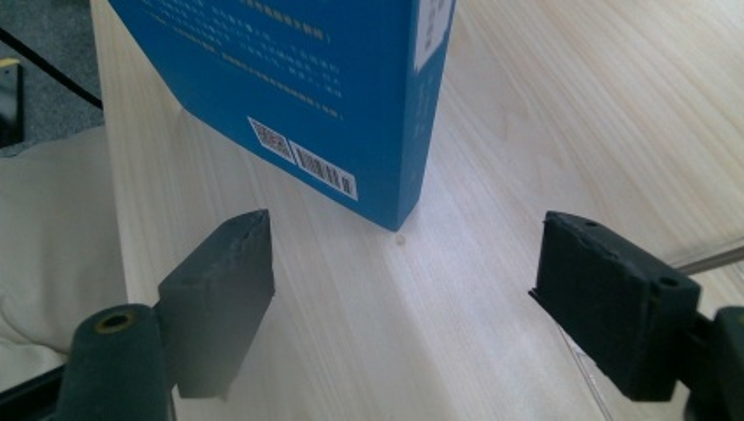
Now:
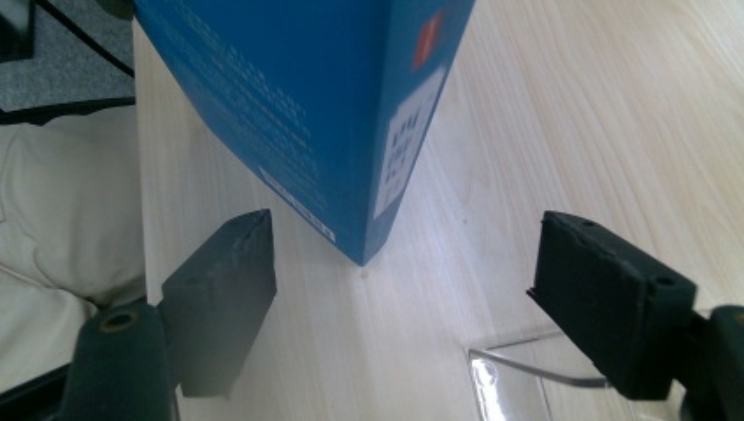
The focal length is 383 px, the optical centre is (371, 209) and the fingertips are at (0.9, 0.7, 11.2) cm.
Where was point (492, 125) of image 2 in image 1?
[514, 54]
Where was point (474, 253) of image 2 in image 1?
[530, 192]
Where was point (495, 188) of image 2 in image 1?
[536, 117]
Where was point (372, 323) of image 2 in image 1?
[423, 298]
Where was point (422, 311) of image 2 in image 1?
[482, 272]
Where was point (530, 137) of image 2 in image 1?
[561, 59]
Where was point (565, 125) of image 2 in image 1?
[598, 40]
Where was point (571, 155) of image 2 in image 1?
[614, 68]
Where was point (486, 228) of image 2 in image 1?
[538, 162]
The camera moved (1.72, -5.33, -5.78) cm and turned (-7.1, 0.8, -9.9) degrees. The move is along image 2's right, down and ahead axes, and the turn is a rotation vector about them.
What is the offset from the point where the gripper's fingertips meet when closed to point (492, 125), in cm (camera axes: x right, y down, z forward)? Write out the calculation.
Same point in image 1: (514, 54)
Lens distortion: small
Corrected for the turn = (514, 54) rotated by (7.1, -0.8, 9.9) degrees = (546, 26)
Shift in y = 26 - 125 = -99 px
Pixels from centre = 26 - 209 = -183 px
Depth = (focal length * move down - pixels from centre * move ahead) / shift = (383 * (-5.33) - (-183) * (-5.78)) / (-99) = (-2041.39 - 1057.74) / (-99) = -3099.13 / (-99) = 31.3 cm
Right of the camera = (x - centre x) * depth / focal length = (492 - 371) * 31.3 / 383 = 9.9 cm
Down from the camera = (y - centre y) * depth / focal length = (125 - 209) * 31.3 / 383 = -6.9 cm
From the fingertips = (right, down, depth) - fingertips = (9.9, -6.9, 31.3) - (0.9, 0.7, 11.2) = (9.0, -7.6, 20.1) cm
Between the fingers? no
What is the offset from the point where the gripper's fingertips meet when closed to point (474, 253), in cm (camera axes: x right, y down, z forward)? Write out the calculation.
Same point in image 1: (530, 192)
Lens distortion: small
Corrected for the turn = (530, 192) rotated by (7.1, -0.8, 9.9) degrees = (530, 172)
Shift in y = 172 - 253 = -81 px
Pixels from centre = 172 - 209 = -37 px
Depth = (focal length * move down - pixels from centre * move ahead) / shift = (383 * (-5.33) - (-37) * (-5.78)) / (-81) = (-2041.39 - 213.86) / (-81) = -2255.25 / (-81) = 27.8 cm
Right of the camera = (x - centre x) * depth / focal length = (474 - 371) * 27.8 / 383 = 7.5 cm
Down from the camera = (y - centre y) * depth / focal length = (253 - 209) * 27.8 / 383 = 3.2 cm
From the fingertips = (right, down, depth) - fingertips = (7.5, 3.2, 27.8) - (0.9, 0.7, 11.2) = (6.6, 2.5, 16.6) cm
Between the fingers? no
